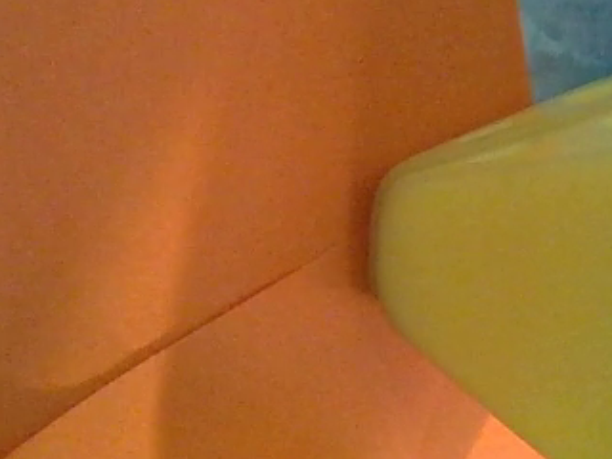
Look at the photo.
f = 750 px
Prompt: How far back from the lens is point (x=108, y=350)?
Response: Maybe 2.6 inches.

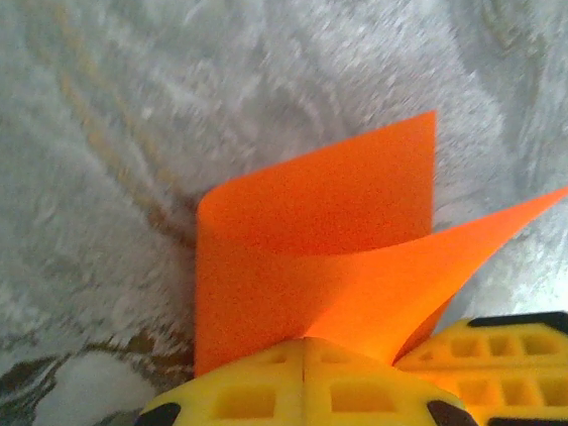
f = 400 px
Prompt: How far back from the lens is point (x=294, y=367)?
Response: Maybe 2.9 inches.

